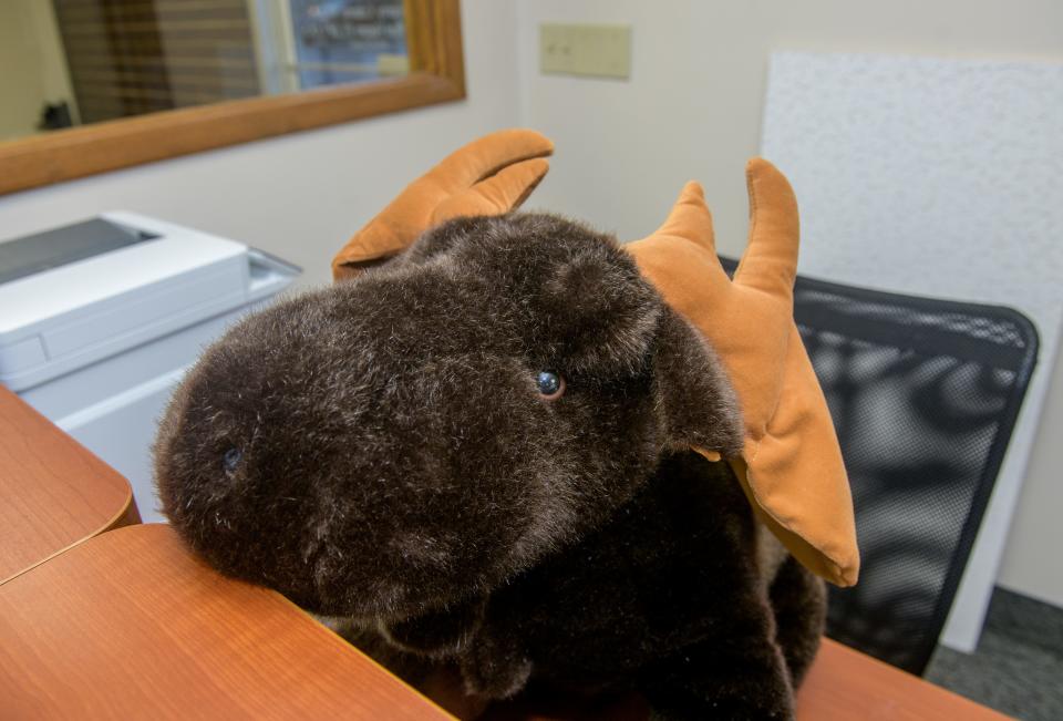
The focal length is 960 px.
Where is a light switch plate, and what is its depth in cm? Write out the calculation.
Location: (585, 50)
Endpoints: (539, 47), (630, 53)
Size in the image = √((630 - 539)² + (53 - 47)²) = 91 px
Actual size ≈ 20.1 cm
Distance from the camera = focal length × actual size / size in the image = 960 × 20.1 / 91 = 212.0 cm
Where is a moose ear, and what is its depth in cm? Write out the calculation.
Location: (694, 392)
Endpoints: (664, 308), (719, 457)
Size in the image = √((719 - 664)² + (457 - 308)²) = 159 px
Actual size ≈ 12.9 cm
Distance from the camera = focal length × actual size / size in the image = 960 × 12.9 / 159 = 77.9 cm
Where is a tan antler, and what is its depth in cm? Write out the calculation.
Location: (763, 364)
Endpoints: (697, 185), (839, 584)
Size in the image = √((839 - 697)² + (584 - 185)²) = 424 px
Actual size ≈ 36.4 cm
Distance from the camera = focal length × actual size / size in the image = 960 × 36.4 / 424 = 82.4 cm
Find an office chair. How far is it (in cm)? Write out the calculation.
Location: (912, 445)
Endpoints: (906, 668), (916, 299)
Size in the image = √((916 - 906)² + (668 - 299)²) = 369 px
Actual size ≈ 49.4 cm
Distance from the camera = focal length × actual size / size in the image = 960 × 49.4 / 369 = 128.5 cm
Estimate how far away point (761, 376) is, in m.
0.812
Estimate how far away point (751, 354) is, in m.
0.816
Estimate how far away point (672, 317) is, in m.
0.794
